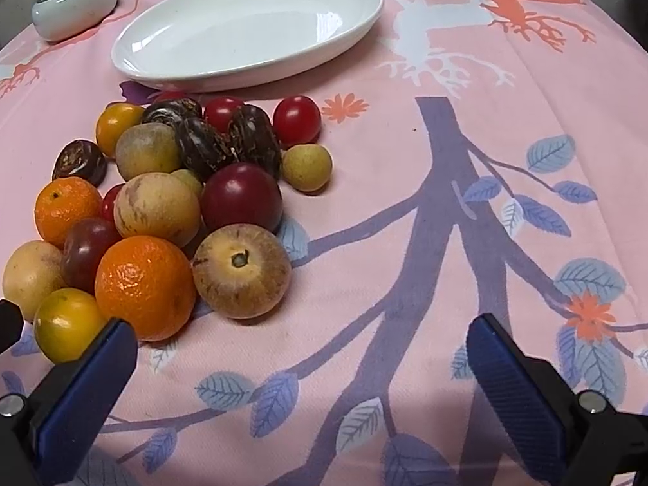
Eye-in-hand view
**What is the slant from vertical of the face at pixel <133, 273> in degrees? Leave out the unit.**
72

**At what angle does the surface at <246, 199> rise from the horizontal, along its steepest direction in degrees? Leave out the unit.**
43

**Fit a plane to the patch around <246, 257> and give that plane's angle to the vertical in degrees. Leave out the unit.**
68

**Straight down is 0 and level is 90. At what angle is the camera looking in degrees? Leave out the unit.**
35

